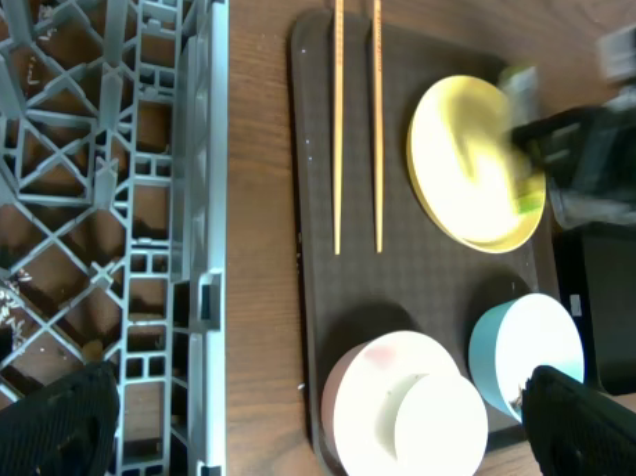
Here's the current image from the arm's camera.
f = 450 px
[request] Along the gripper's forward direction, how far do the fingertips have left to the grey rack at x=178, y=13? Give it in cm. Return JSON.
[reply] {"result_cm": 29.9}
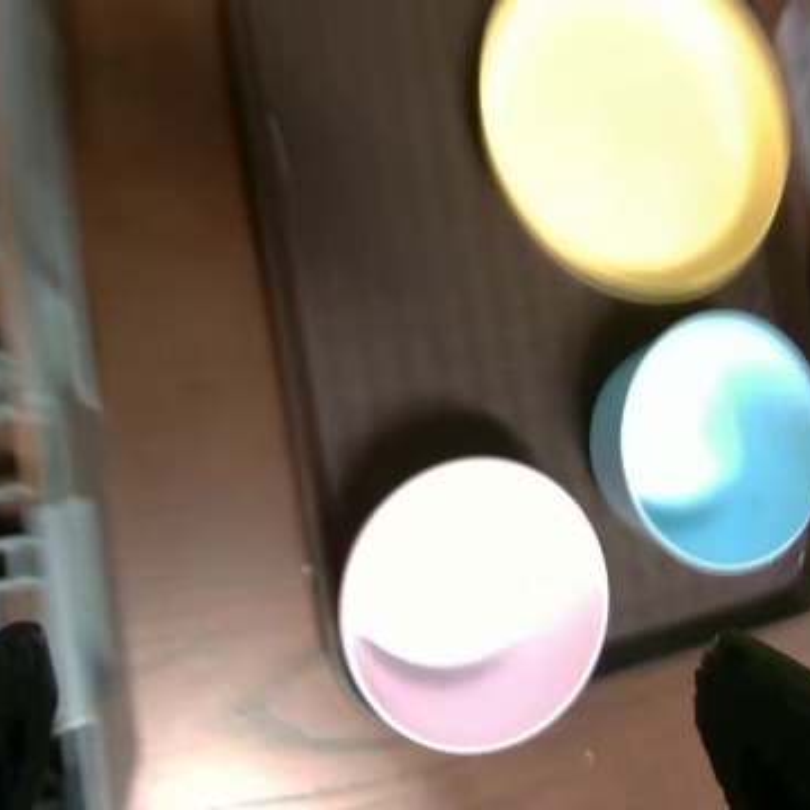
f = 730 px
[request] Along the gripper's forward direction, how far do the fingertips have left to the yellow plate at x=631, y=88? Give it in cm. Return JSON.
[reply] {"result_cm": 35.4}
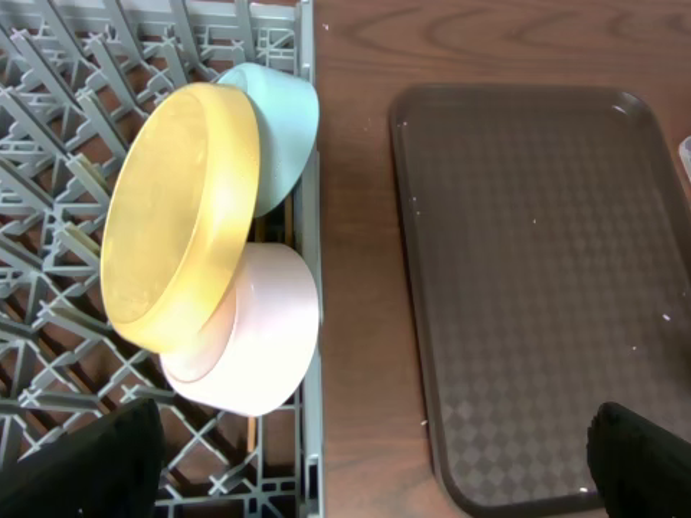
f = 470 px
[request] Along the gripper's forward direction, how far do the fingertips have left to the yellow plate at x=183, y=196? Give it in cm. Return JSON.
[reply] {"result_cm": 18.0}
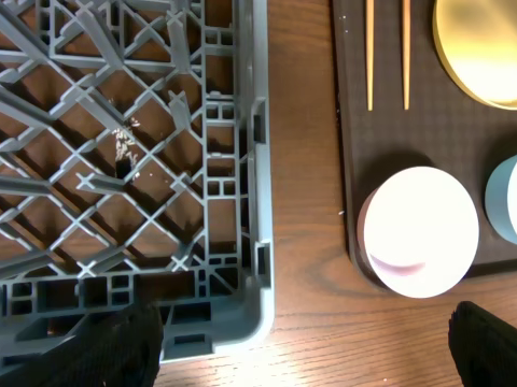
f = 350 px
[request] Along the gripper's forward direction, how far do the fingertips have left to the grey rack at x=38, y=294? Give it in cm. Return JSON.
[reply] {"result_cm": 13.1}
